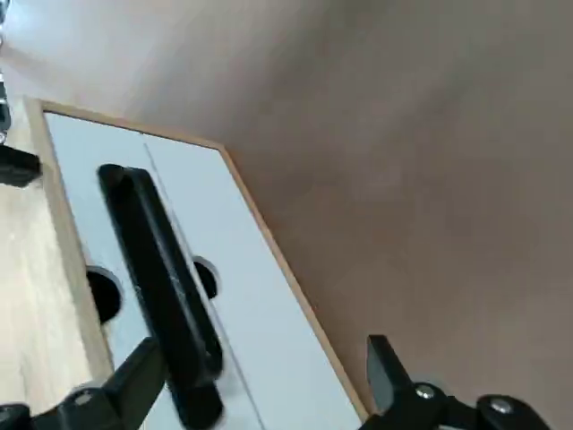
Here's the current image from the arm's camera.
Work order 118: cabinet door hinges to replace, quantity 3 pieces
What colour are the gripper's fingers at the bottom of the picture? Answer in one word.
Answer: Black
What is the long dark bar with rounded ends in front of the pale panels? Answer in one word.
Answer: Handle
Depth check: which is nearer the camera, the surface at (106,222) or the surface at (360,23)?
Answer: the surface at (106,222)
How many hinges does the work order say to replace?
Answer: 3 pieces
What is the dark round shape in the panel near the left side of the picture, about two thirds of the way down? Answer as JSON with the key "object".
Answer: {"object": "hole"}
